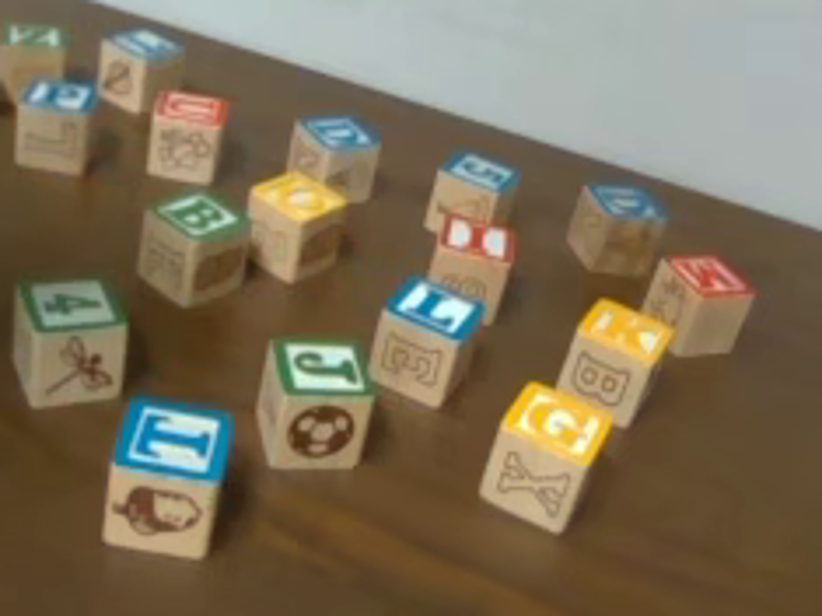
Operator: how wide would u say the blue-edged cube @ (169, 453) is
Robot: approximately 3.1 cm
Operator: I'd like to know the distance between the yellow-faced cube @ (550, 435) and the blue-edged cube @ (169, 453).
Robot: approximately 12.1 cm
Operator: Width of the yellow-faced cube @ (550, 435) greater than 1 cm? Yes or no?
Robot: yes
